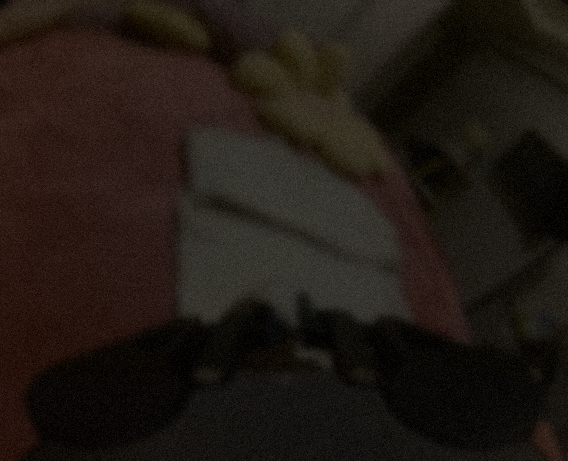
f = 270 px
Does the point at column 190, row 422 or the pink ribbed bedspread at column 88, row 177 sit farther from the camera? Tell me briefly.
The pink ribbed bedspread at column 88, row 177 sits farther back.

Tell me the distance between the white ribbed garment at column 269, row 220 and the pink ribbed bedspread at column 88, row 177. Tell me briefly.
About 23.8 centimeters, straight-line.

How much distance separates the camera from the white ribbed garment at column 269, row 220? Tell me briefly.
Close to 35.2 centimeters.

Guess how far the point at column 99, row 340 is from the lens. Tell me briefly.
Close to 16.1 centimeters.

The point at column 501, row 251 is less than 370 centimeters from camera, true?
Yes.

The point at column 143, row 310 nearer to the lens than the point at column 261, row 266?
Yes.

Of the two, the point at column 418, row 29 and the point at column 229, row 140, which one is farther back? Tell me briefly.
The point at column 418, row 29 is the more distant one.

